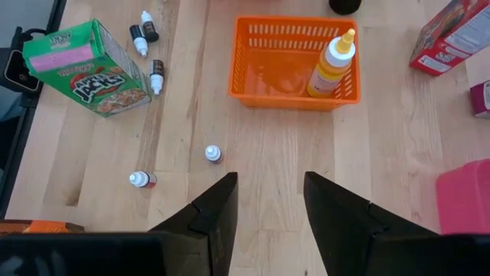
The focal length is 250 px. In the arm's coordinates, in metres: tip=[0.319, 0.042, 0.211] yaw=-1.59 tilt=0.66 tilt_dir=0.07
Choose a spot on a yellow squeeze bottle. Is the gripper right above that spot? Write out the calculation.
Yellow squeeze bottle: at (331, 63)
Going straight down, the gripper lands at: (265, 204)
Offset right in the image ≈ 0.071 m
Offset up in the image ≈ 0.139 m
Image right, in the arm's axes = (cos(yaw), sin(yaw)) = (cos(-1.59), sin(-1.59)) = (-0.019, -1.000)
Image up, in the arm's axes = (-sin(yaw), cos(yaw)) = (1.000, -0.019)
Move = offset right × image right + offset up × image up = 0.071 × (-0.019, -1.000) + 0.139 × (1.000, -0.019) = (0.138, -0.074) m
Goal = tip + move = (0.319, 0.042) + (0.138, -0.074) = (0.457, -0.032) m
Distance to move = √(0.138² + (-0.074)²) = 0.157 m
Lined up (within 0.02 m)? 0.157 ≥ 0.02, so no
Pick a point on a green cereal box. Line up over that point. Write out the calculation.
Green cereal box: at (85, 68)
Going straight down, the gripper lands at: (265, 204)
Offset right in the image ≈ -0.179 m
Offset up in the image ≈ 0.126 m
Image right, in the arm's axes = (cos(yaw), sin(yaw)) = (cos(-1.59), sin(-1.59)) = (-0.019, -1.000)
Image up, in the arm's axes = (-sin(yaw), cos(yaw)) = (1.000, -0.019)
Move = offset right × image right + offset up × image up = -0.179 × (-0.019, -1.000) + 0.126 × (1.000, -0.019) = (0.129, 0.177) m
Goal = tip + move = (0.319, 0.042) + (0.129, 0.177) = (0.448, 0.219) m
Distance to move = √(0.129² + 0.177²) = 0.219 m
Lined up to begin with (within 0.02 m)? 0.219 ≥ 0.02, so no
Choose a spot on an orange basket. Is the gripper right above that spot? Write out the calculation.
Orange basket: at (267, 69)
Going straight down, the gripper lands at: (265, 204)
Offset right in the image ≈ 0.006 m
Offset up in the image ≈ 0.186 m
Image right, in the arm's axes = (cos(yaw), sin(yaw)) = (cos(-1.59), sin(-1.59)) = (-0.019, -1.000)
Image up, in the arm's axes = (-sin(yaw), cos(yaw)) = (1.000, -0.019)
Move = offset right × image right + offset up × image up = 0.006 × (-0.019, -1.000) + 0.186 × (1.000, -0.019) = (0.186, -0.010) m
Goal = tip + move = (0.319, 0.042) + (0.186, -0.010) = (0.505, 0.032) m
Distance to move = √(0.186² + (-0.010)²) = 0.186 m
Lined up (within 0.02 m)? 0.186 ≥ 0.02, so no
